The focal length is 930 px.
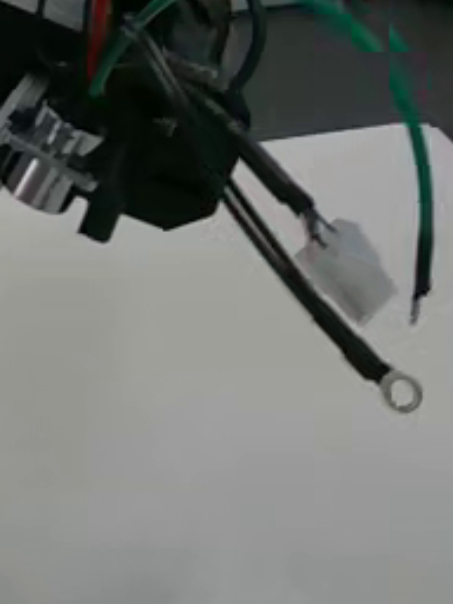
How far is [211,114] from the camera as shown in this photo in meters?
0.336

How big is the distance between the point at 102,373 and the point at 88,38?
48.5cm

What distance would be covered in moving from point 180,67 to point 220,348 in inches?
18.82

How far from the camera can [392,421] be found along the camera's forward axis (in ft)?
2.255

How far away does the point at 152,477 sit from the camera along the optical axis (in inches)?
26.01

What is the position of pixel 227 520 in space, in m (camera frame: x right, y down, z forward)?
(0.000, 0.139, 0.615)

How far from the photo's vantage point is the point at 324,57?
3.906m

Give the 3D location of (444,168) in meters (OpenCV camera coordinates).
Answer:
(0.255, -0.158, 1.088)

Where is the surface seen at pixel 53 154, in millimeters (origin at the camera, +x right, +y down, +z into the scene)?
(-65, -55, 342)

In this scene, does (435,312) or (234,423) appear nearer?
(234,423)

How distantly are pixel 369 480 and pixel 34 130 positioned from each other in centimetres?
38.4

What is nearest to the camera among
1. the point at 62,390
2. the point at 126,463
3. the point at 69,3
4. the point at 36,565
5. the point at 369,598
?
the point at 69,3

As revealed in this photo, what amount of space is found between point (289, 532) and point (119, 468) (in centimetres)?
14.0

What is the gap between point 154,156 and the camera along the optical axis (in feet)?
1.145

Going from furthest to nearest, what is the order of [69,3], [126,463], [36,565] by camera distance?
[126,463], [36,565], [69,3]

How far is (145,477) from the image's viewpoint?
66.2cm

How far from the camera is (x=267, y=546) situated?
1.945 feet

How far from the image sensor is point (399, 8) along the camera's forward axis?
14.826ft

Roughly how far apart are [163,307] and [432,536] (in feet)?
1.200

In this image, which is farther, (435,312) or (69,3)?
(435,312)

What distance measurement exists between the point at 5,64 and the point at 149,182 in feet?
0.229

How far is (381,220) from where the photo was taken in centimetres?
98.2

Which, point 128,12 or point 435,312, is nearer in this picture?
point 128,12
